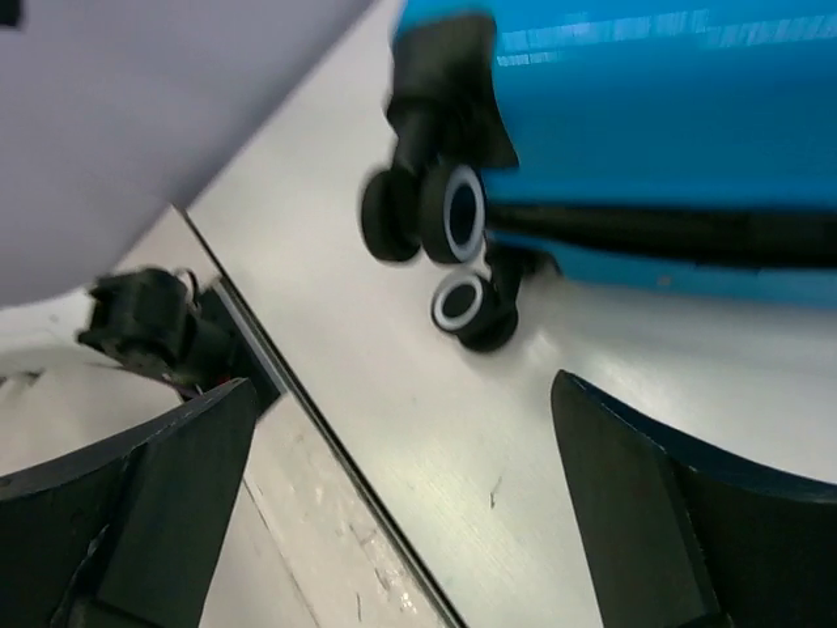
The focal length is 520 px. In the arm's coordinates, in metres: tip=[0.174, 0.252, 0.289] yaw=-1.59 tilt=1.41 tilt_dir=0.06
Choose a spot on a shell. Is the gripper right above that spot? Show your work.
Shell: pixel (654, 118)
Spot straight below the gripper: (578, 513)
Error right in the picture: about 0.093 m
Error up in the picture: about 0.135 m
Picture right, in the arm's axes = (cos(yaw), sin(yaw)) = (cos(-1.59), sin(-1.59)) = (-0.019, -1.000)
Picture up, in the arm's axes = (-sin(yaw), cos(yaw)) = (1.000, -0.019)
Move = error right * picture right + error up * picture up = 0.093 * (-0.019, -1.000) + 0.135 * (1.000, -0.019) = (0.133, -0.096) m
New position = tip + move = (0.174, 0.252) + (0.133, -0.096) = (0.307, 0.156) m
Distance to move = sqrt(0.133^2 + (-0.096)^2) = 0.164 m
Lined up (within 0.02 m)? 0.164 >= 0.02, so no
